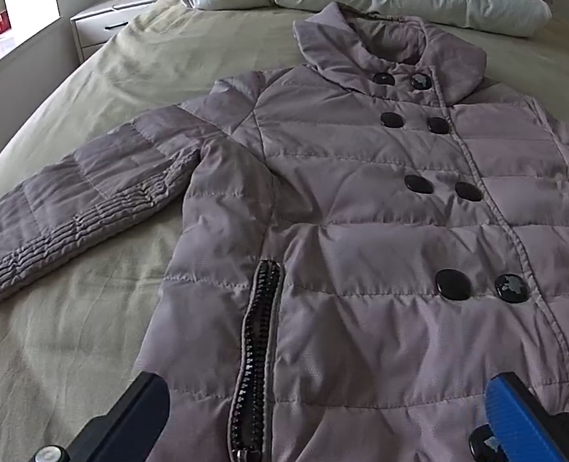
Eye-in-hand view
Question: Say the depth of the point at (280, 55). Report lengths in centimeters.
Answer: around 58.4 centimeters

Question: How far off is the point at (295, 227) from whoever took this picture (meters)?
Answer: around 0.286 meters

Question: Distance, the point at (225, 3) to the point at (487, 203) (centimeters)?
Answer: around 80.7 centimeters

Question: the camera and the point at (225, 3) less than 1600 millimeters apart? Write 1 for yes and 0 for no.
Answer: 1

